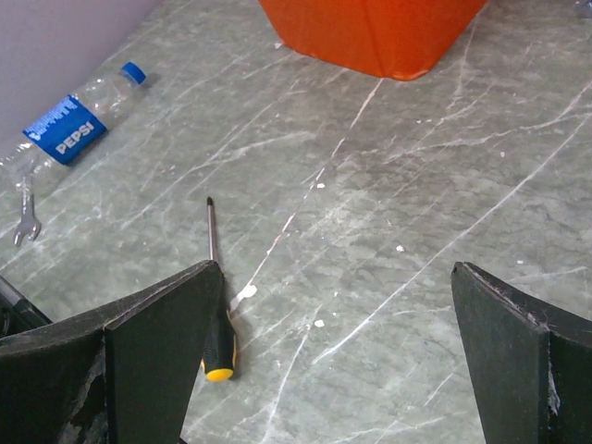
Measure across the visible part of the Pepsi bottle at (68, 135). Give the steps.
Real span ≈ 23.9 cm
Endpoints: (8, 181), (145, 78)
Apparent span = √((145 - 8)² + (181 - 78)²) = 171 px
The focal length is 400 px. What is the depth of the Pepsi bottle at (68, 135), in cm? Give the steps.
Distance from the camera = focal length × real span / apparent span = 400 × 23.9 / 171 = 55.9 cm
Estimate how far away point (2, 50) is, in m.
0.572
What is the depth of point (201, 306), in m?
0.133
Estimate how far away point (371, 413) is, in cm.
29.6
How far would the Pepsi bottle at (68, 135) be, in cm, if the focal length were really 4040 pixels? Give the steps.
Distance from the camera = focal length × real span / apparent span = 4040 × 23.9 / 171 = 564.7 cm
